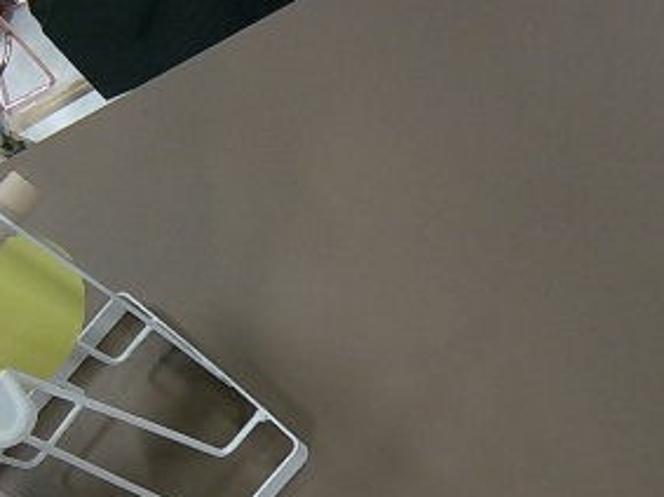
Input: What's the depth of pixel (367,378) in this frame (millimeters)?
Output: 495 millimeters.
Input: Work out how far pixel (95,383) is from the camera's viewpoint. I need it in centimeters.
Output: 54.0 centimeters.
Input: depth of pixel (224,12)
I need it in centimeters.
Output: 66.7 centimeters.
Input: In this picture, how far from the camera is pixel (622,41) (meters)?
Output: 0.528 meters.
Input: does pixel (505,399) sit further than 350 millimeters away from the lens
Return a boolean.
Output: True
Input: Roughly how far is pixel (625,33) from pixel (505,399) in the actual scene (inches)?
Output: 7.6 inches.
